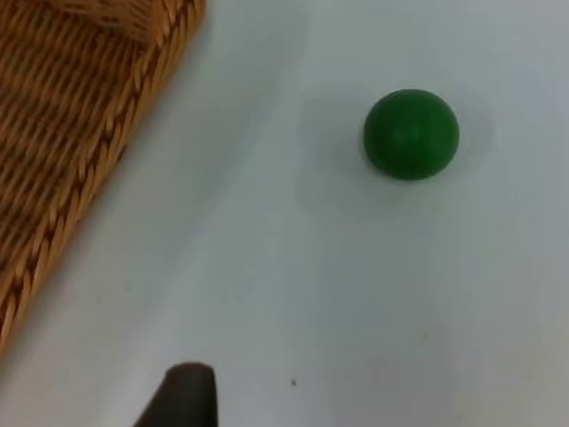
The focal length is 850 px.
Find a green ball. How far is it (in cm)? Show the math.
Pixel: (412, 133)
Edges: (361, 135), (459, 135)
Apparent size = 459 - 361 = 98 px
Physical size ≈ 4.4 cm
Depth = focal length × physical size / apparent size = 850 × 4.4 / 98 = 38.2 cm
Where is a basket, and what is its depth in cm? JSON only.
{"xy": [158, 16], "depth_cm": 39.5}
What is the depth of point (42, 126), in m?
0.419
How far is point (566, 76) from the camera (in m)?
0.428
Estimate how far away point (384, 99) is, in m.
0.397
